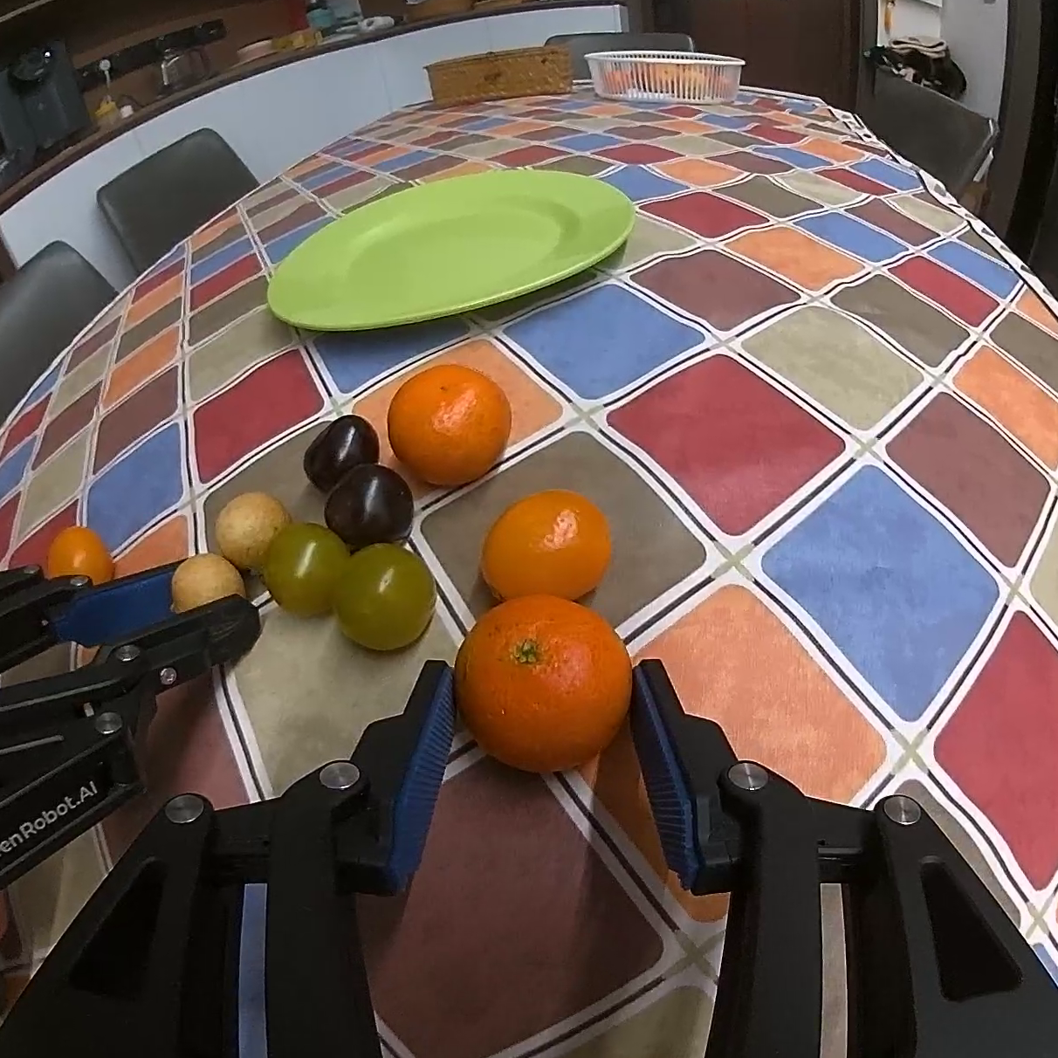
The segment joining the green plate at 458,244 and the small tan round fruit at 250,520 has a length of 22.4cm.
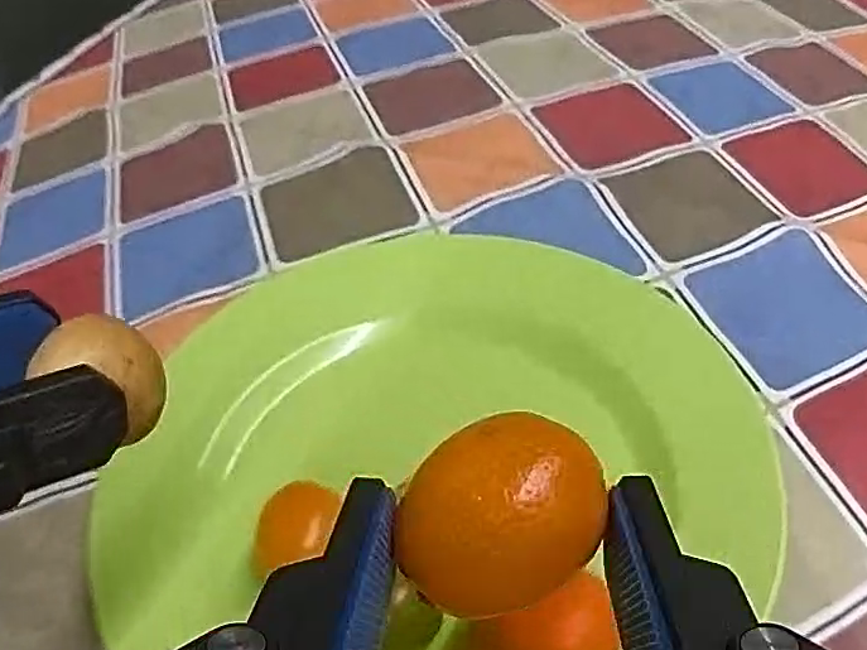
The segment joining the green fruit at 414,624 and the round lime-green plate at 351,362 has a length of 11.1cm.
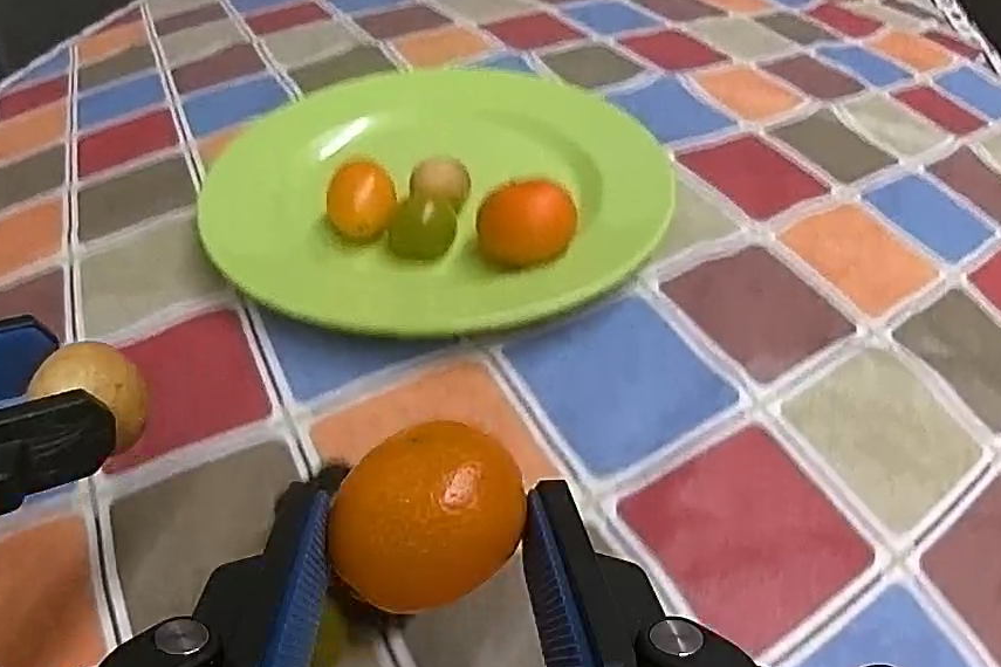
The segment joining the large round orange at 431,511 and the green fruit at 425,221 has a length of 19.6cm.
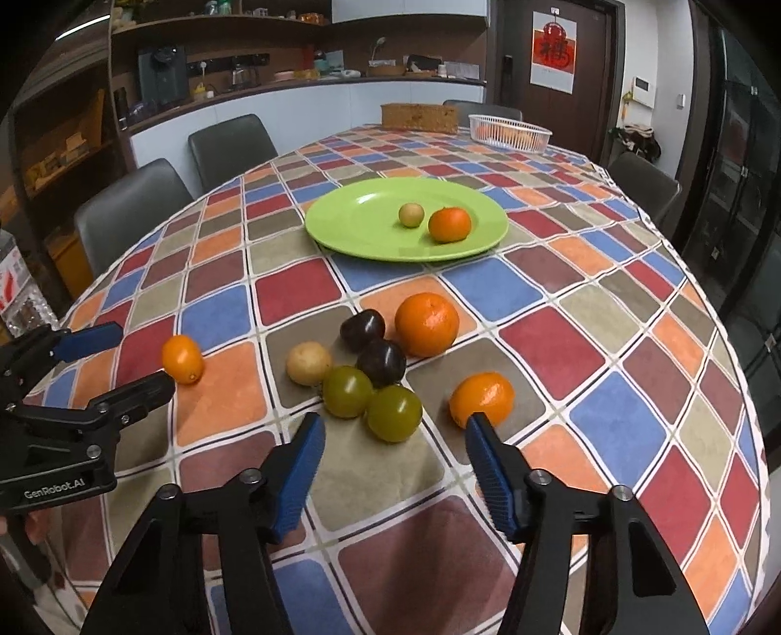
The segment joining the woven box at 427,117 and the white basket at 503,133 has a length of 27.0cm.
